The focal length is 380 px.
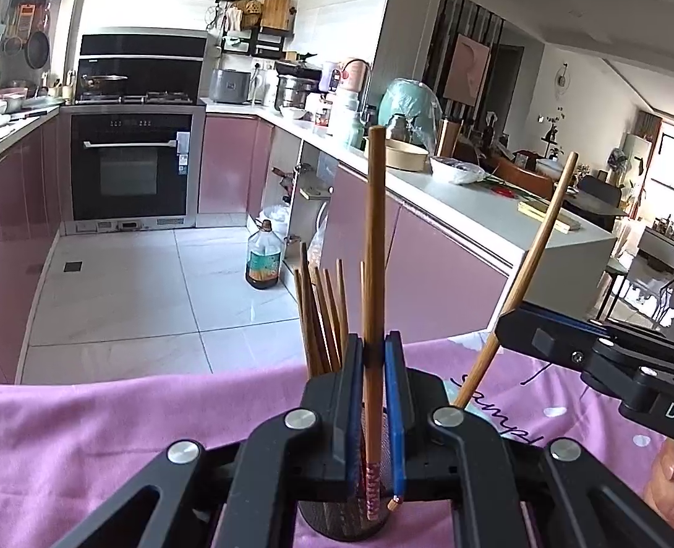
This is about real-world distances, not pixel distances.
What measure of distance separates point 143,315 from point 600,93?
6128mm

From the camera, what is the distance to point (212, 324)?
1580 millimetres

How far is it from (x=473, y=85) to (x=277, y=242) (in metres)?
2.978

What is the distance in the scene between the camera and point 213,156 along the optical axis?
214.1 centimetres

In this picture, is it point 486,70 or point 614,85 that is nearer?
point 486,70

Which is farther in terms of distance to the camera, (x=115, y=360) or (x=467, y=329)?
(x=115, y=360)

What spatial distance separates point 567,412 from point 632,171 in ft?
20.642

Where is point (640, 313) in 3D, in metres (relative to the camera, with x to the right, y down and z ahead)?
(2.977, 0.458, 2.877)

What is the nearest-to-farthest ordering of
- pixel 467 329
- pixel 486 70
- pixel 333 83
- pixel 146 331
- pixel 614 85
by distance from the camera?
pixel 467 329 < pixel 146 331 < pixel 333 83 < pixel 486 70 < pixel 614 85

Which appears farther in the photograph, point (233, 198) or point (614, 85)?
point (614, 85)

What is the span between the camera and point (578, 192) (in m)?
2.076

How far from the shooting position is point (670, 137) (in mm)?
4104

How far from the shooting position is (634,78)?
3.591 meters

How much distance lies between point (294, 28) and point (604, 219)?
8.152 feet

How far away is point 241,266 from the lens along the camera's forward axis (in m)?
2.035

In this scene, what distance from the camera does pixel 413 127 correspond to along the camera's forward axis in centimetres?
157.3

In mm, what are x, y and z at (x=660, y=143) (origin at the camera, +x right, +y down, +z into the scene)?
(5259, -2061, 4279)

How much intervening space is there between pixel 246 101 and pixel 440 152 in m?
1.465

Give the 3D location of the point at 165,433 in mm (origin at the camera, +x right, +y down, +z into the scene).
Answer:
(-159, 147, 303)

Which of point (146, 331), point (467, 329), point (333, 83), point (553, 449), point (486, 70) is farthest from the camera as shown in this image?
point (486, 70)

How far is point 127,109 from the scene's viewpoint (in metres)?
1.747

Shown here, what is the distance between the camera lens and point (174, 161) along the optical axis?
2.040 m

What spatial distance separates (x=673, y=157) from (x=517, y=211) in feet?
19.748
